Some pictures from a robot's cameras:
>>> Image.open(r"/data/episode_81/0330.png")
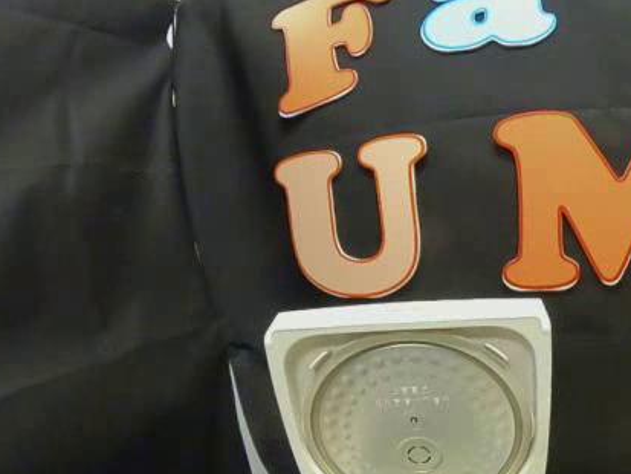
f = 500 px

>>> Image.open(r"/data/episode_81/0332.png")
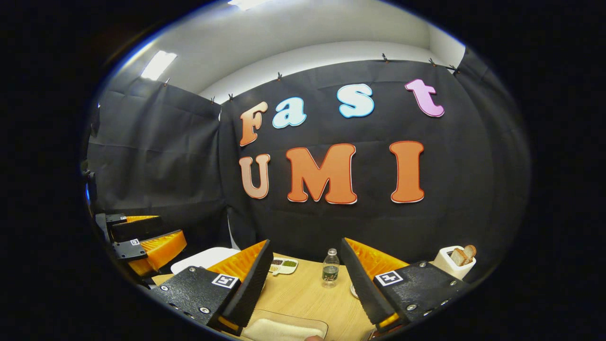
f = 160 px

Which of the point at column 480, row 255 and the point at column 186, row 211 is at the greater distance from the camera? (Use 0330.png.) The point at column 186, row 211 sits farther back.
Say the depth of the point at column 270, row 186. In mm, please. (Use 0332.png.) I'd estimate 842 millimeters.
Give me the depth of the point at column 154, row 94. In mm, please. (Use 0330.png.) The point at column 154, row 94 sits about 1114 millimeters away.
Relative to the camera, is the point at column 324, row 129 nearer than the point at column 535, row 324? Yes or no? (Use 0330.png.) no
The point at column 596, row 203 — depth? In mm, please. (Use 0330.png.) The depth is 623 millimeters.
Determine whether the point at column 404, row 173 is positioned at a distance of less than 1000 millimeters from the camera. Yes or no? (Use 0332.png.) yes
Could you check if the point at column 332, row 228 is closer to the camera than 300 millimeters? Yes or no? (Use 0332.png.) no
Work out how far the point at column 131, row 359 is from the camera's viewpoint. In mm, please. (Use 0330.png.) Maybe 865 millimeters.
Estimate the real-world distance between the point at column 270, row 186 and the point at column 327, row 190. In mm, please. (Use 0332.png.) That's roughly 336 millimeters.
